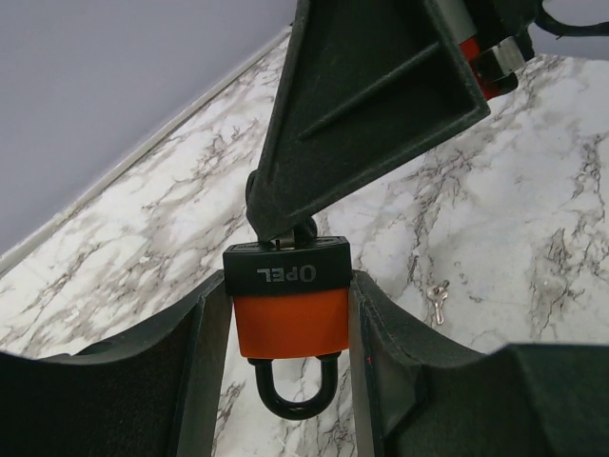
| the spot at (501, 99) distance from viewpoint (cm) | 46 |
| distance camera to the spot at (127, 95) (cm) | 52 |
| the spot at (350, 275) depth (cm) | 13 |
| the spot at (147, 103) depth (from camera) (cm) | 55 |
